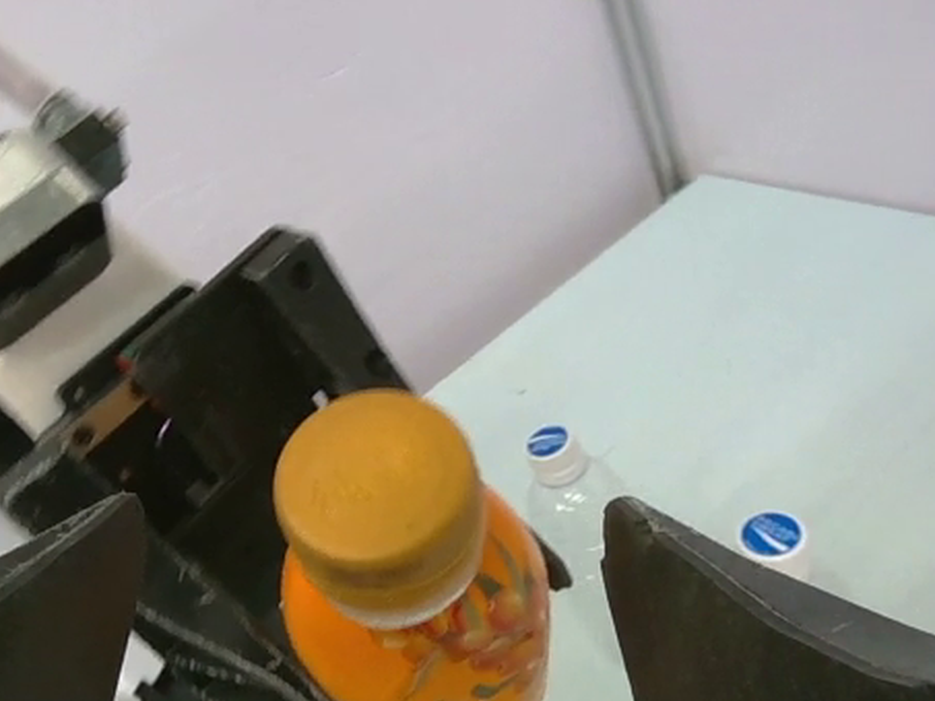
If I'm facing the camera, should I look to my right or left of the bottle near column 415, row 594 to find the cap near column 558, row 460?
Left
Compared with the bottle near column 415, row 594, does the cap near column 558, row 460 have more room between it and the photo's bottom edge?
Yes
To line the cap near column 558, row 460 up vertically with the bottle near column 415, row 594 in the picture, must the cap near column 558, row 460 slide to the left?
Yes
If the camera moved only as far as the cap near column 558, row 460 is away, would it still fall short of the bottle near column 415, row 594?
No
